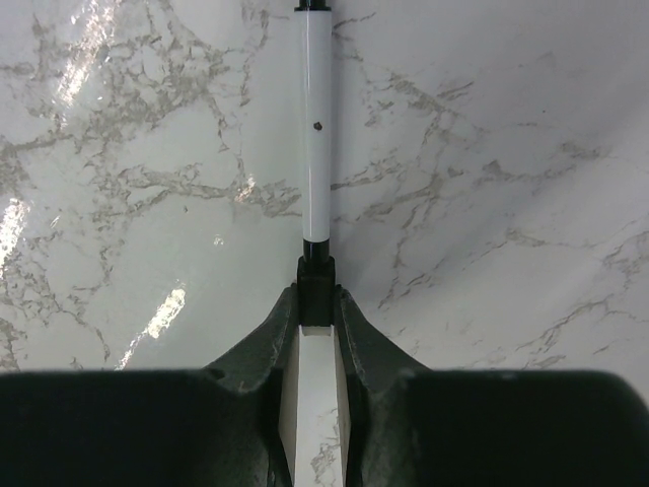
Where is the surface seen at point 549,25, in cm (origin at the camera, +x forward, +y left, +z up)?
(11.0, -6.4, 6.1)

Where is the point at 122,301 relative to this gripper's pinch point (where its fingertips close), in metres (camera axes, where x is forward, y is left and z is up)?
(0.004, 0.076, -0.002)

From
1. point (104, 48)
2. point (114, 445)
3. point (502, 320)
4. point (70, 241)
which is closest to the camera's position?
point (114, 445)

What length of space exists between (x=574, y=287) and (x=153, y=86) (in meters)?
0.165

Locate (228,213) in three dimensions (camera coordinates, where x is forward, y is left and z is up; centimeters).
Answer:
(13.6, 3.2, 1.0)

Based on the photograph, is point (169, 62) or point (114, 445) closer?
point (114, 445)

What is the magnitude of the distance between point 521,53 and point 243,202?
3.77 inches

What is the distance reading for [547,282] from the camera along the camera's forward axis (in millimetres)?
152

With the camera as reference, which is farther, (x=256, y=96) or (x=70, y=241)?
(x=70, y=241)

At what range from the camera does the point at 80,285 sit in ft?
0.489

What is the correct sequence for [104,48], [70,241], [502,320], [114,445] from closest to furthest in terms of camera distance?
[114,445]
[104,48]
[70,241]
[502,320]

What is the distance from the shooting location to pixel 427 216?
0.138 m

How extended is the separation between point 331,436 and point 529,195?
0.143m

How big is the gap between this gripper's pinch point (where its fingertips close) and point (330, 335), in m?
0.022

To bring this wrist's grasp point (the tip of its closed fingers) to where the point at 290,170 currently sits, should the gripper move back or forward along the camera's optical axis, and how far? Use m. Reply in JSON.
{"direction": "back", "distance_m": 0.020}

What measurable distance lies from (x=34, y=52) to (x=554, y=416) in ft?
0.475

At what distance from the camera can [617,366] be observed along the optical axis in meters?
0.174

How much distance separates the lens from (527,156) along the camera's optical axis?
0.128 meters

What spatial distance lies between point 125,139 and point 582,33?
0.138 meters

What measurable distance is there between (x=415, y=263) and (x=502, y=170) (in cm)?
4.3

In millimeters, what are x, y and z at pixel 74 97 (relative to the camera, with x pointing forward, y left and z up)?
(117, 74, 44)

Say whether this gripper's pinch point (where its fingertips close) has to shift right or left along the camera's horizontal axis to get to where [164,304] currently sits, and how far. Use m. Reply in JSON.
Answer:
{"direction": "left", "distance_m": 0.060}

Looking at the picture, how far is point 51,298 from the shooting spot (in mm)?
152

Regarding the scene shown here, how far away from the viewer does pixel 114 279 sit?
0.148m

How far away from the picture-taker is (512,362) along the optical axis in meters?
0.172

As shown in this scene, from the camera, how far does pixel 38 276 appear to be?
5.77 inches
